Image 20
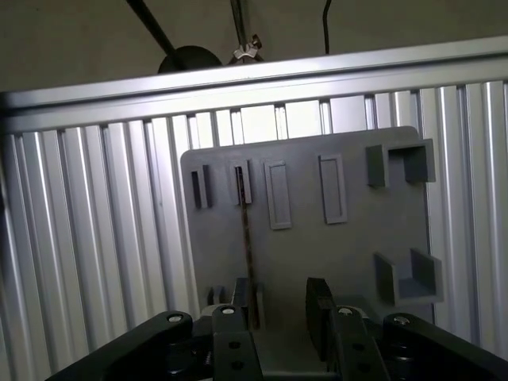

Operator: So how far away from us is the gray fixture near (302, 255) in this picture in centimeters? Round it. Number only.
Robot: 28
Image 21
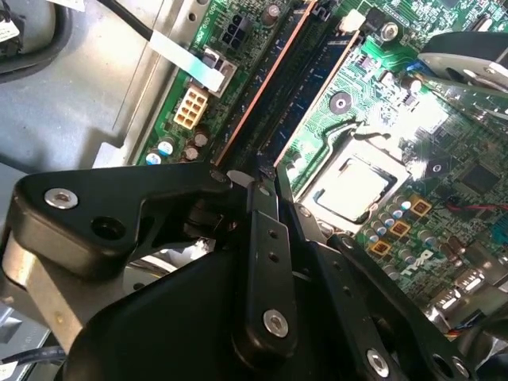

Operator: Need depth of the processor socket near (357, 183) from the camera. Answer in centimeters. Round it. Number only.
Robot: 19
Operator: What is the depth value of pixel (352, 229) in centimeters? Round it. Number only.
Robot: 20
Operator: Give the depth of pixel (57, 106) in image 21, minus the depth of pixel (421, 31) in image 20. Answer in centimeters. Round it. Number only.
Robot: -84
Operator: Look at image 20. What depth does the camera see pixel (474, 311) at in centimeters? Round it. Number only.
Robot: 28
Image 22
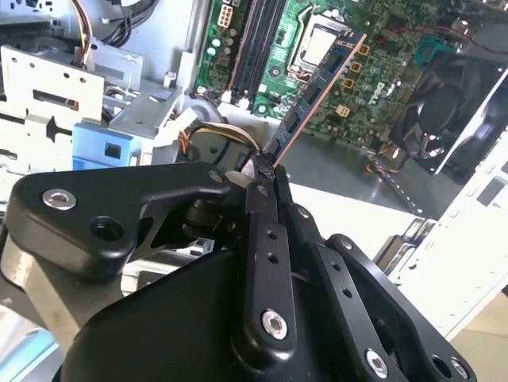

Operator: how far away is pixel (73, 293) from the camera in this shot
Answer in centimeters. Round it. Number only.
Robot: 6
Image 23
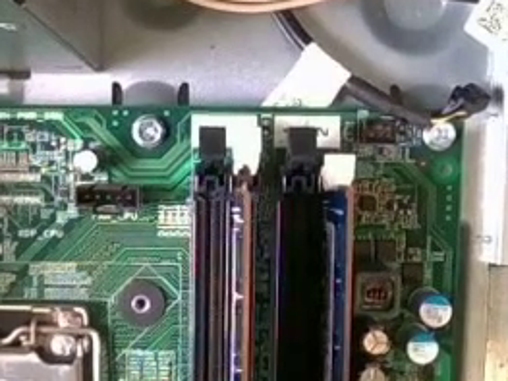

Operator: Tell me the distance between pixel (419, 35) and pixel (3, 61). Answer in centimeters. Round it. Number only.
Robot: 11
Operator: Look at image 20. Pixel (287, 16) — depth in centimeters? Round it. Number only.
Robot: 103
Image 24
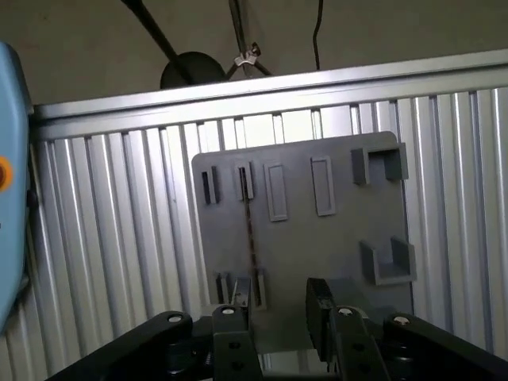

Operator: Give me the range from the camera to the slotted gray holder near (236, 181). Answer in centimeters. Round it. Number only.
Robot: 30
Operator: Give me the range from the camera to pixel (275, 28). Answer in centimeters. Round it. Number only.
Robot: 108
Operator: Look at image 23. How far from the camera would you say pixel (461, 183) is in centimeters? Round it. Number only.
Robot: 20
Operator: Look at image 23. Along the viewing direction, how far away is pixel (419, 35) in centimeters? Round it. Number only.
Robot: 20
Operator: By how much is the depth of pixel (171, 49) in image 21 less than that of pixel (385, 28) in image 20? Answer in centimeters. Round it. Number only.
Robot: 88
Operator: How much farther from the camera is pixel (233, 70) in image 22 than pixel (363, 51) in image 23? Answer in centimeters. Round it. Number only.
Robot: 13
